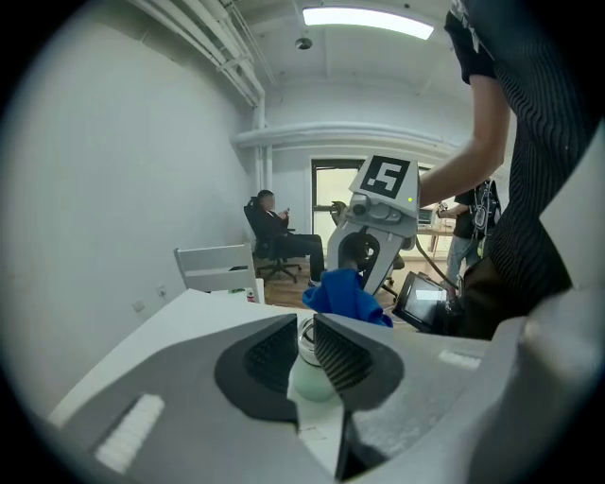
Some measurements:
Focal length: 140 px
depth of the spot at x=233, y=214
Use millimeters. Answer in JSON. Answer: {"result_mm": 1977}
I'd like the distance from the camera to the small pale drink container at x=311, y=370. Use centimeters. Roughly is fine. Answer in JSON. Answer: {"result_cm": 21}
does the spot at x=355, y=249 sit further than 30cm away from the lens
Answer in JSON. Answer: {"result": false}
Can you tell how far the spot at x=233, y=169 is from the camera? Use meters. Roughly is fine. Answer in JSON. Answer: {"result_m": 1.85}
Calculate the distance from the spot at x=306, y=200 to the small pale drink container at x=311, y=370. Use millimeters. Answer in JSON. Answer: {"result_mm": 2475}
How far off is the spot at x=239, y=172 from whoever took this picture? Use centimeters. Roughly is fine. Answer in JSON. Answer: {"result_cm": 204}
